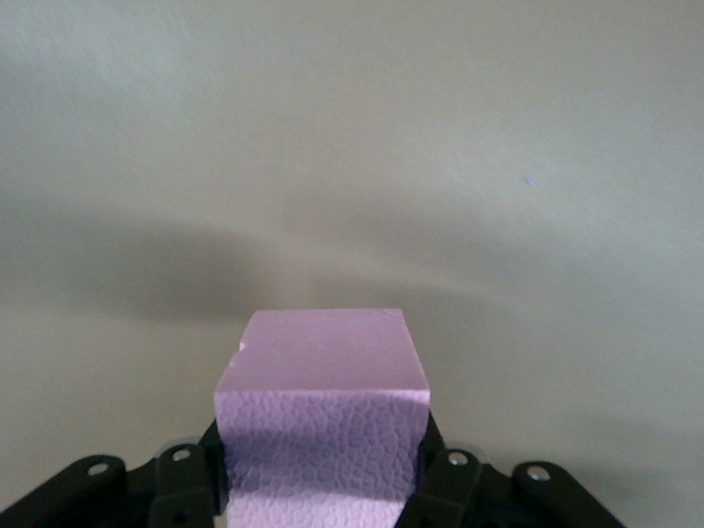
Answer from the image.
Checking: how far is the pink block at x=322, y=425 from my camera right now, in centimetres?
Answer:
Approx. 12.0 centimetres
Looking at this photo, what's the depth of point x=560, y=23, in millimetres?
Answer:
Approx. 277 millimetres
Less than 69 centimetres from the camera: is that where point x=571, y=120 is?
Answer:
Yes
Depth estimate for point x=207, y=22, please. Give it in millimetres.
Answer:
Approx. 249 millimetres
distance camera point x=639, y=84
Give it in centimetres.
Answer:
Approx. 29.6 centimetres
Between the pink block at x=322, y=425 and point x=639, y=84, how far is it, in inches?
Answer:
Approx. 12.7 inches
